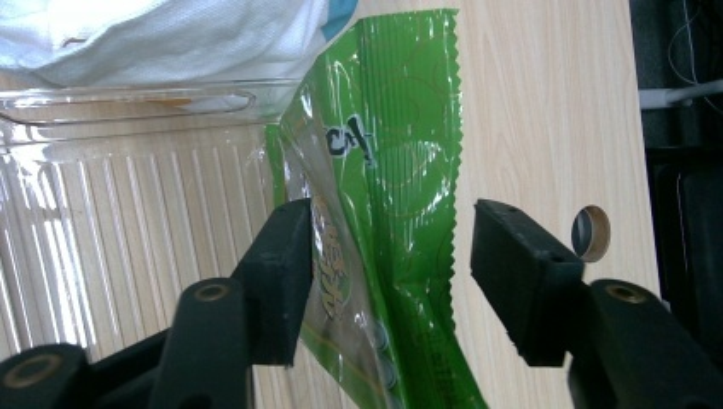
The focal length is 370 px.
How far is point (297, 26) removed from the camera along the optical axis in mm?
138

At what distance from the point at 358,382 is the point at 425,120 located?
0.08 meters

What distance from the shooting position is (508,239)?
0.08 m

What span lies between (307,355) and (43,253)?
14.4 cm

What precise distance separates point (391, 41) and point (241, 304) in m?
0.06

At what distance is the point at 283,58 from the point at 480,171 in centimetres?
17.4

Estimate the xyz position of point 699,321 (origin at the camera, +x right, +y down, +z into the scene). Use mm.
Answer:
(676, 230, 731)

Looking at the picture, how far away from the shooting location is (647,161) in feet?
2.65

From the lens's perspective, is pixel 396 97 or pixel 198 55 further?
pixel 198 55

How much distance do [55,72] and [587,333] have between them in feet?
0.46

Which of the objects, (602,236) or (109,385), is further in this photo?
(602,236)

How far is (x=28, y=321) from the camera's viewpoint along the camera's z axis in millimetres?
172

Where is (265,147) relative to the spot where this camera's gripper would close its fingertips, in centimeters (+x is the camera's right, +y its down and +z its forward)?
(-6.3, -4.1, 9.9)

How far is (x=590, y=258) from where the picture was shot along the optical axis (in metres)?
0.32

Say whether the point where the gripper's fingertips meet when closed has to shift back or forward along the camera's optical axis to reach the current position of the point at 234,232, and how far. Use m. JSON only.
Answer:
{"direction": "forward", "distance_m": 0.094}

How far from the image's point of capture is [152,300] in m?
0.19

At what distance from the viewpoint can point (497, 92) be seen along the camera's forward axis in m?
0.27

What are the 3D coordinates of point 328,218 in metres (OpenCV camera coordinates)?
(-0.008, 0.003, 0.090)

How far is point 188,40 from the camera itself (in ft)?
0.38

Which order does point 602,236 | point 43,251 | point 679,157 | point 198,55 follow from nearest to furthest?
point 198,55
point 43,251
point 602,236
point 679,157

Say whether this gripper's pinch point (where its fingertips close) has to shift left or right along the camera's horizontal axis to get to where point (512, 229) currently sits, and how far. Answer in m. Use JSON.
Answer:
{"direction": "right", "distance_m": 0.025}

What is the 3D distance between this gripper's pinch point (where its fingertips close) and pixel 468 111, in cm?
18.2

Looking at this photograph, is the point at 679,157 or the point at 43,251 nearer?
the point at 43,251

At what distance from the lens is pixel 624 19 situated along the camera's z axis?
1.070 ft

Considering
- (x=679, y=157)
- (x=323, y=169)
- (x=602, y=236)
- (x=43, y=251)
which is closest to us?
(x=323, y=169)

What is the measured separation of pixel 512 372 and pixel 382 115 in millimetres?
273

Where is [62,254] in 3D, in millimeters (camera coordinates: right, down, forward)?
(-143, 24, 177)
